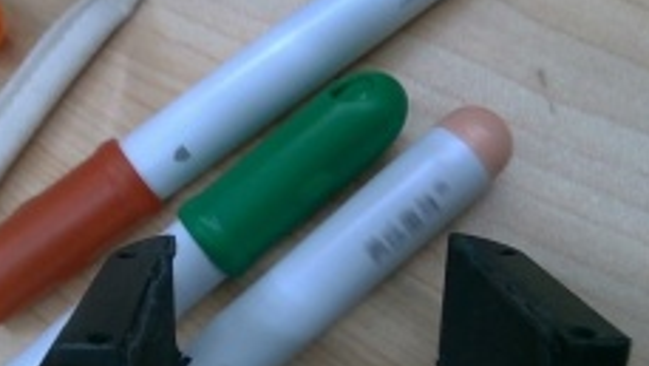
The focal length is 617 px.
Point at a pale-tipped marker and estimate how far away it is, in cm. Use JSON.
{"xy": [338, 273], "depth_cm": 10.7}
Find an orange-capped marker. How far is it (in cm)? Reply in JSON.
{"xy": [211, 135], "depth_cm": 11.6}
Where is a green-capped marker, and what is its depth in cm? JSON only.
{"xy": [290, 177], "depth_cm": 11.2}
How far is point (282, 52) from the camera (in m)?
0.12
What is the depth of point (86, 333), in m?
0.07
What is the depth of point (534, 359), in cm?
6.9
